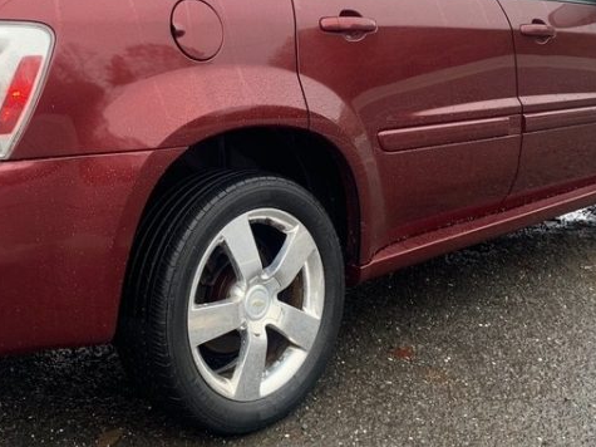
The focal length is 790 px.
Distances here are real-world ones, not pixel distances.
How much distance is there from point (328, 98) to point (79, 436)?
126 cm

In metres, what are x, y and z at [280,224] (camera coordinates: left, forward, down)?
(0.05, 2.36, 0.00)

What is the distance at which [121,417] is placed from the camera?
250cm

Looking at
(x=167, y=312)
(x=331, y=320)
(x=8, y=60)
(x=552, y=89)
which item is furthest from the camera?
(x=552, y=89)

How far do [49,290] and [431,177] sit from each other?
144cm

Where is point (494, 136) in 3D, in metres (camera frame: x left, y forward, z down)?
(-0.73, 3.04, -0.33)

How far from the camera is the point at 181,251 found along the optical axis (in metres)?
2.07

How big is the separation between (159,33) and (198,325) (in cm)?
79

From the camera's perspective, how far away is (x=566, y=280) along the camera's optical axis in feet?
12.4

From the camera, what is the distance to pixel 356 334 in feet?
10.4

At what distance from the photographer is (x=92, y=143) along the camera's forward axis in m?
1.88

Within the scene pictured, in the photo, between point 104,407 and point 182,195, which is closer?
point 182,195

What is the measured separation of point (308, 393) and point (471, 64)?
4.26 ft

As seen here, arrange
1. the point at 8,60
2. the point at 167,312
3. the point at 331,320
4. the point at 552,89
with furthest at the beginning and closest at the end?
the point at 552,89 → the point at 331,320 → the point at 167,312 → the point at 8,60

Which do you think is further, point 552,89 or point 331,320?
point 552,89

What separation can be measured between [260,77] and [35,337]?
3.01ft

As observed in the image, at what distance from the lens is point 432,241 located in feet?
9.56

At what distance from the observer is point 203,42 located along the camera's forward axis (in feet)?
6.83

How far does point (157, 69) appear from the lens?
1.99 metres

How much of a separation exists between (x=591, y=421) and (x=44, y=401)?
5.61 feet

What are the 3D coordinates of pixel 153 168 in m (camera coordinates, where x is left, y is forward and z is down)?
(0.37, 1.99, -0.14)

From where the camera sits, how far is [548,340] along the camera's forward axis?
10.4 ft

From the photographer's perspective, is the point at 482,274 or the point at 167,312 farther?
the point at 482,274
